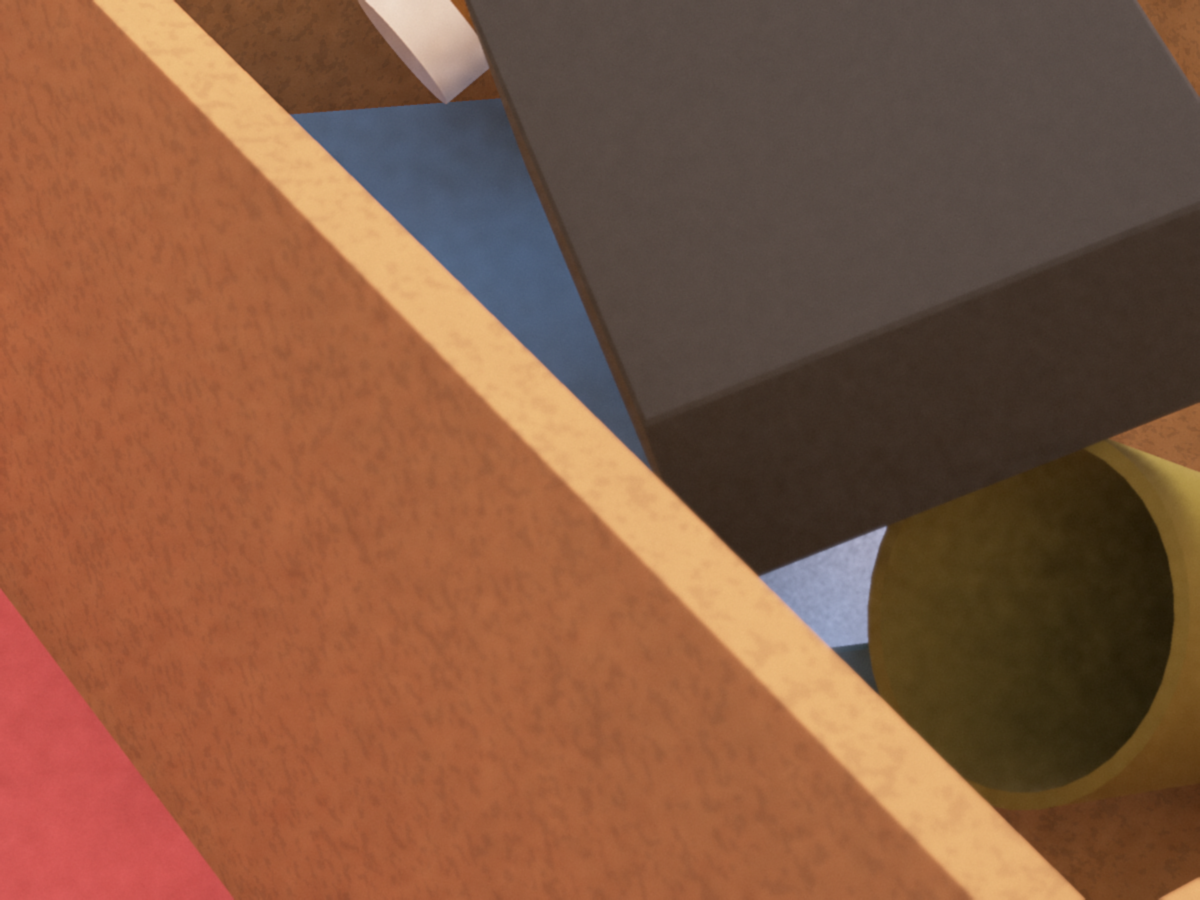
Along the camera's viewing axis, the surface at (395, 692) is 18 in out.
Along the camera's viewing axis, the surface at (0, 1) is 20 in out.
Along the camera's viewing axis, the surface at (368, 327) is 17 in out.
Along the camera's viewing axis, the surface at (1199, 280) is 19 in out.
Along the camera's viewing axis, the surface at (1118, 191) is 18 in out.
Along the camera's viewing axis, the surface at (591, 363) is 24 in out.
The surface at (368, 327) and the surface at (343, 57) are 12 in apart.
Along the camera's viewing axis, the surface at (343, 57) is 28 in out.
